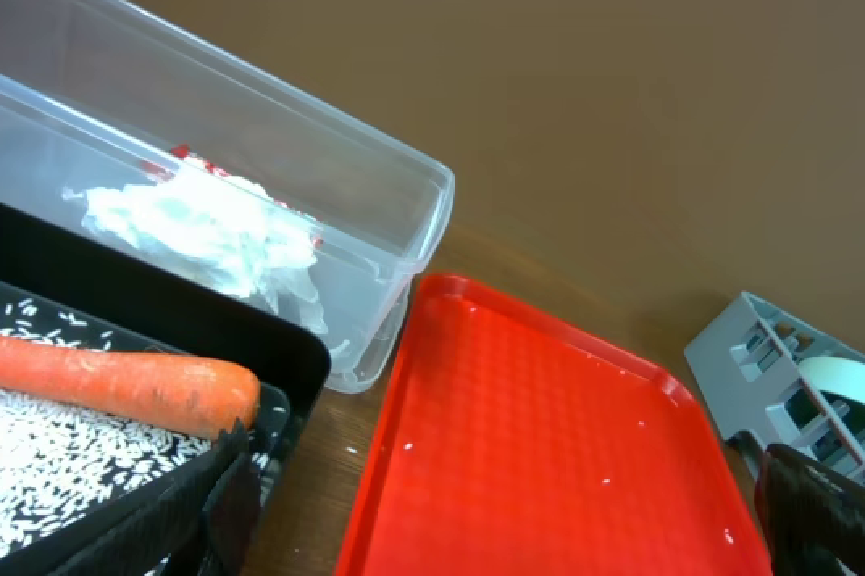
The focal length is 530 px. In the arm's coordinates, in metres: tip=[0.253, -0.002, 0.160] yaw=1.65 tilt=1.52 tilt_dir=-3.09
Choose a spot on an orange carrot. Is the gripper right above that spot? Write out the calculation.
Orange carrot: at (181, 392)
Where the gripper would land: below the image
Gap right in the image ≈ -0.090 m
Gap up in the image ≈ 0.115 m
Image right, in the arm's axes = (cos(yaw), sin(yaw)) = (cos(1.65), sin(1.65)) = (-0.079, 0.997)
Image up, in the arm's axes = (-sin(yaw), cos(yaw)) = (-0.997, -0.079)
Move = gap right * image right + gap up * image up = -0.090 * (-0.079, 0.997) + 0.115 * (-0.997, -0.079) = (-0.108, -0.099) m
Target = tip + move = (0.253, -0.002) + (-0.108, -0.099) = (0.145, -0.101) m
Length of the move = sqrt((-0.108)^2 + (-0.099)^2) = 0.147 m
Lined up (within 0.02 m)? 0.147 >= 0.02, so no
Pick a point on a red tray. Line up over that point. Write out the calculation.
Red tray: at (547, 471)
Where the gripper would land: below the image
Gap right in the image ≈ 0.125 m
Gap up in the image ≈ 0.184 m
Image right, in the arm's axes = (cos(yaw), sin(yaw)) = (cos(1.65), sin(1.65)) = (-0.079, 0.997)
Image up, in the arm's axes = (-sin(yaw), cos(yaw)) = (-0.997, -0.079)
Move = gap right * image right + gap up * image up = 0.125 * (-0.079, 0.997) + 0.184 * (-0.997, -0.079) = (-0.193, 0.110) m
Target = tip + move = (0.253, -0.002) + (-0.193, 0.110) = (0.060, 0.108) m
Length of the move = sqrt((-0.193)^2 + 0.110^2) = 0.222 m
Lined up before moving (within 0.02 m)? 0.222 >= 0.02, so no
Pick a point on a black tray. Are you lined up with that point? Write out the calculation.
Black tray: at (163, 315)
Where the gripper would land: below the image
Gap right in the image ≈ -0.127 m
Gap up in the image ≈ 0.171 m
Image right, in the arm's axes = (cos(yaw), sin(yaw)) = (cos(1.65), sin(1.65)) = (-0.079, 0.997)
Image up, in the arm's axes = (-sin(yaw), cos(yaw)) = (-0.997, -0.079)
Move = gap right * image right + gap up * image up = -0.127 * (-0.079, 0.997) + 0.171 * (-0.997, -0.079) = (-0.160, -0.140) m
Target = tip + move = (0.253, -0.002) + (-0.160, -0.140) = (0.093, -0.142) m
Length of the move = sqrt((-0.160)^2 + (-0.140)^2) = 0.213 m
Lined up (within 0.02 m)? 0.213 >= 0.02, so no
